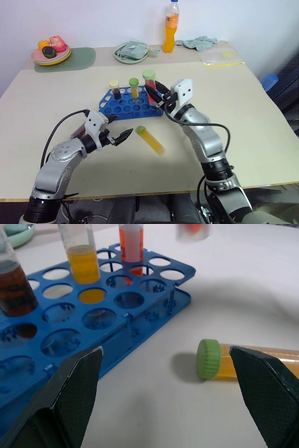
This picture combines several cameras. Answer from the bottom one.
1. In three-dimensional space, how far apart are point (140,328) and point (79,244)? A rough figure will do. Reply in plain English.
From point (140,328) to point (79,244) it is 99 mm.
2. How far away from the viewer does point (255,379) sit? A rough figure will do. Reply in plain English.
The camera sees point (255,379) at a depth of 78 mm.
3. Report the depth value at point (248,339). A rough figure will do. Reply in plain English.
Relative to the camera, point (248,339) sits at a depth of 198 mm.
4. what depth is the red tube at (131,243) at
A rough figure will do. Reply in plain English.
The picture puts the red tube at (131,243) at a depth of 215 mm.
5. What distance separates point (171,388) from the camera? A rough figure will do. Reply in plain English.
The estimated depth of point (171,388) from the camera is 157 mm.
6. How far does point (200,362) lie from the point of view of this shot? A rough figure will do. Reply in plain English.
Point (200,362) is at a depth of 158 mm.
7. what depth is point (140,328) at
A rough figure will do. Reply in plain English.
Point (140,328) lies at roughly 204 mm from the camera.
